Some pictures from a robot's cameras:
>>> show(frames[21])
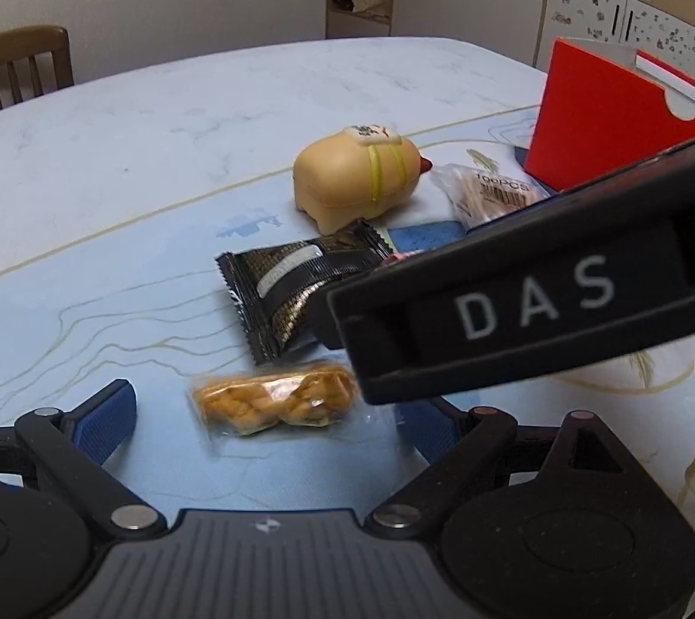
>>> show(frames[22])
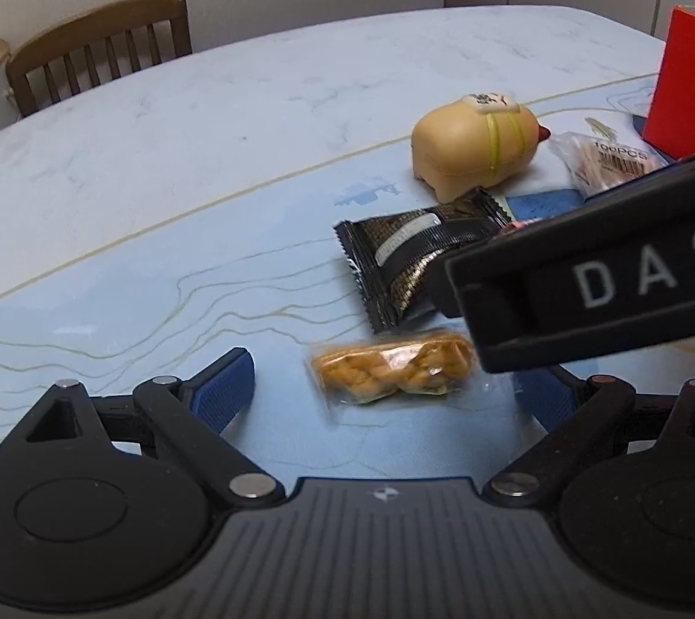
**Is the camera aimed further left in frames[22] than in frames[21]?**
yes

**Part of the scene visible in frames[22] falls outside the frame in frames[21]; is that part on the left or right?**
left

